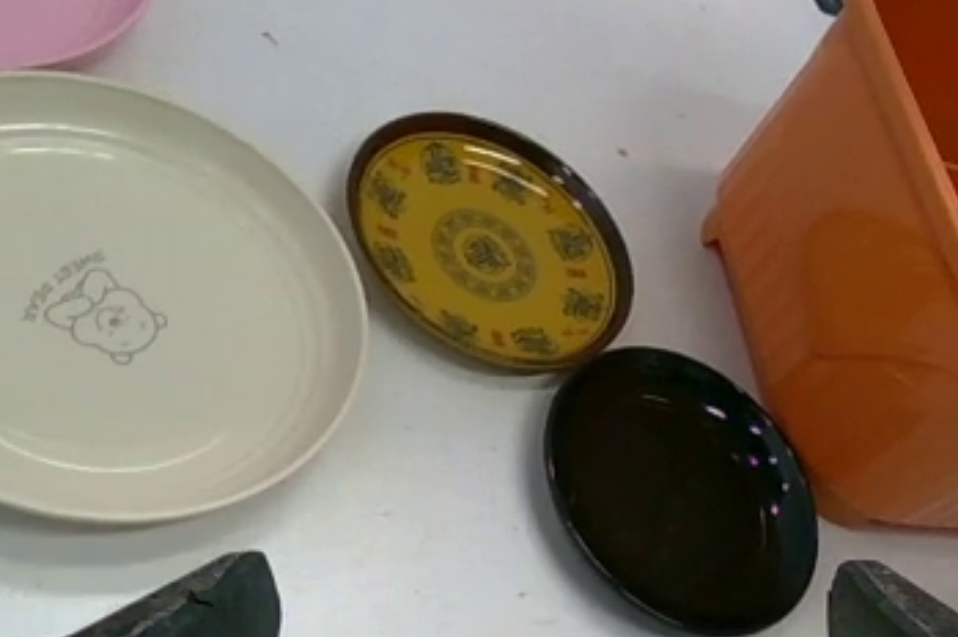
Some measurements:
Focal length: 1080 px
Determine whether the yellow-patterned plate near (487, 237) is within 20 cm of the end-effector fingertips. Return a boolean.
False
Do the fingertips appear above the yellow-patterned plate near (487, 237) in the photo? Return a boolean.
False
